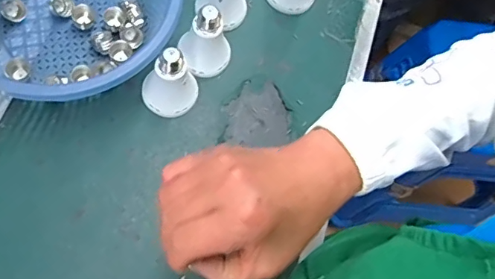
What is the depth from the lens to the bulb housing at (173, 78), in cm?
53.2
